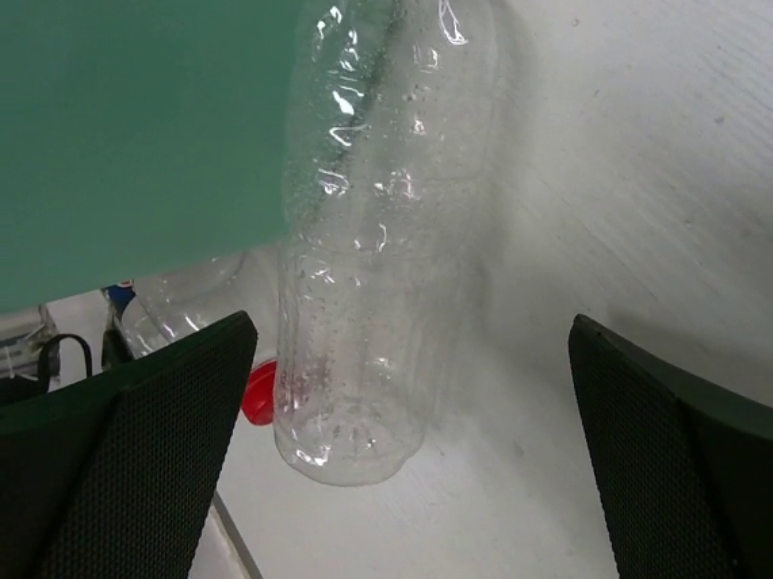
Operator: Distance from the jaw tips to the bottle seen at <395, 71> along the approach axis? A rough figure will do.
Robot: 4 inches
